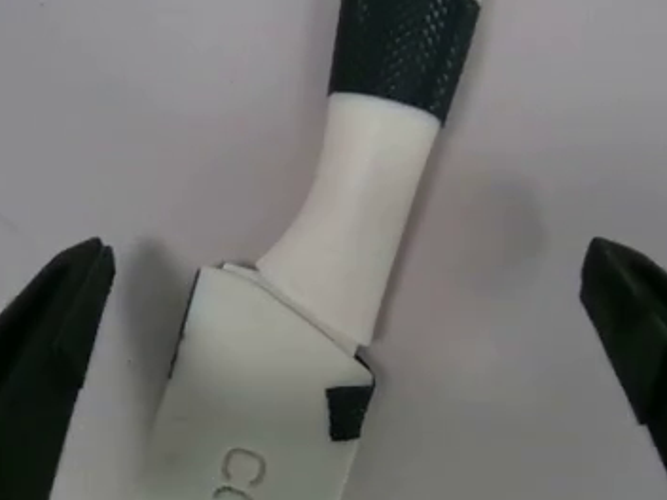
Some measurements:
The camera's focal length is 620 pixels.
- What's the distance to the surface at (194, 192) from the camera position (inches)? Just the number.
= 5.3
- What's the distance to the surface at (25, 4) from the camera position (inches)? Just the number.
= 5.1
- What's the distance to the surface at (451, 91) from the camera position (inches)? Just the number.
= 5.0
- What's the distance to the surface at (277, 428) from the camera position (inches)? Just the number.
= 4.9
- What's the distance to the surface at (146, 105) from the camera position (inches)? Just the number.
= 5.2
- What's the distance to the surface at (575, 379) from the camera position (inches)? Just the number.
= 5.7
